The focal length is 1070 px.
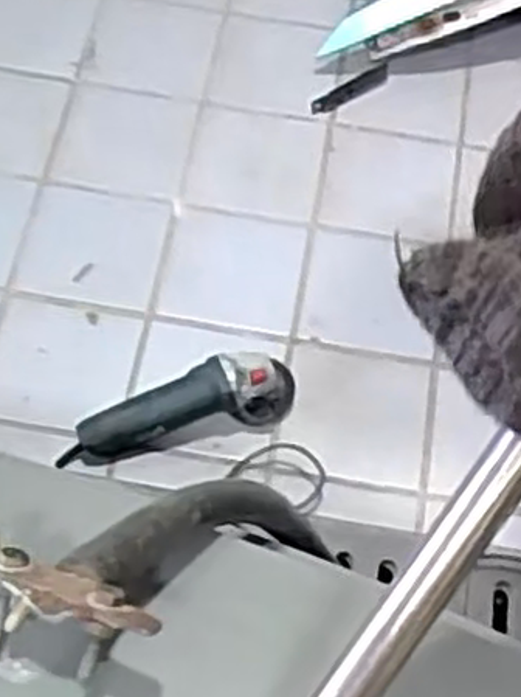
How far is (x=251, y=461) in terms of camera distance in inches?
55.53

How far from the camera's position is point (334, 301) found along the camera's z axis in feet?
4.91

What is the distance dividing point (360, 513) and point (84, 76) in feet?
2.70

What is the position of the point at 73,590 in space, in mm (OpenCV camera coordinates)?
(-64, 83, 360)

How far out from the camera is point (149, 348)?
4.968 ft

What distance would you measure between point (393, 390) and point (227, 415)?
0.26m

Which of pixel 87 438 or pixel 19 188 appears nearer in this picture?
pixel 87 438

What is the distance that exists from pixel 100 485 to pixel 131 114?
0.63 m

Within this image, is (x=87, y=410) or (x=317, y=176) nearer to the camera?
(x=87, y=410)

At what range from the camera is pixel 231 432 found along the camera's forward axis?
142.8cm

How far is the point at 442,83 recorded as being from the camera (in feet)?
6.13

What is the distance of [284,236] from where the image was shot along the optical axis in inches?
65.01

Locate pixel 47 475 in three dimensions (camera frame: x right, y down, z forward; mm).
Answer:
(-281, 167, 1400)

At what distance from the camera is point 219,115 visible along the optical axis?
172.0 cm

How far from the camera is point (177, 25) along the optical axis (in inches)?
69.45

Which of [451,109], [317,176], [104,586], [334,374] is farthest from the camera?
[451,109]

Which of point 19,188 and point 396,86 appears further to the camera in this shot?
point 396,86

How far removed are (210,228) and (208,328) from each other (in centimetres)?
16.9

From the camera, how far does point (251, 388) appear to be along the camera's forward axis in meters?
1.41

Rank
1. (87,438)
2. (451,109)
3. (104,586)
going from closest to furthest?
(104,586)
(87,438)
(451,109)

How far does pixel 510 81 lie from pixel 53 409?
3.299 ft

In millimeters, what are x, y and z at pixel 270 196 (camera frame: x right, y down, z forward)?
(15, -229, 1682)

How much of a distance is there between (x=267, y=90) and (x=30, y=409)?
66.7cm
